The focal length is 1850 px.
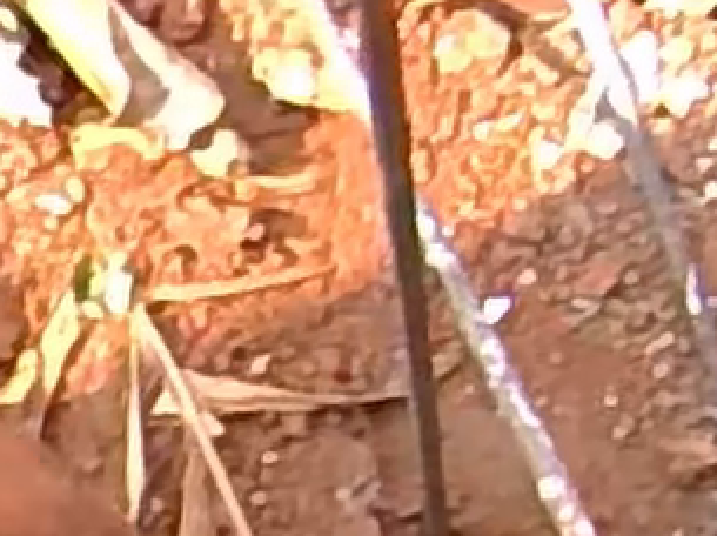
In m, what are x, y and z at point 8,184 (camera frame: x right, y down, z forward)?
(-0.190, -0.046, 1.007)

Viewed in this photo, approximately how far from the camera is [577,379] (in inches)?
43.04

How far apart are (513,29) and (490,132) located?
6.2 centimetres

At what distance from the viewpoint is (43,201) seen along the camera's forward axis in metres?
1.010

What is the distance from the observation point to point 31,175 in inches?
39.70

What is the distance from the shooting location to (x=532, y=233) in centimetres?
107.6

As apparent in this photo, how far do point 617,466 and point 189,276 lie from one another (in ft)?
0.924

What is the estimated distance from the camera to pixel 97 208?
39.88 inches

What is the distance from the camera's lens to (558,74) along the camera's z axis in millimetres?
1056

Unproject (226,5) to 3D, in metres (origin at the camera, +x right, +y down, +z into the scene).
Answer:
(-0.074, -0.147, 1.028)

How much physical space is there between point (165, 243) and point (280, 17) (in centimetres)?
14.0

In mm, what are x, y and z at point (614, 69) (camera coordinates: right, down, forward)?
(147, -114, 1052)

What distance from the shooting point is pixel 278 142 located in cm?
103.9

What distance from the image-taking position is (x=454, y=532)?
1.075m

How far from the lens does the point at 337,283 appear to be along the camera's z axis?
1054mm
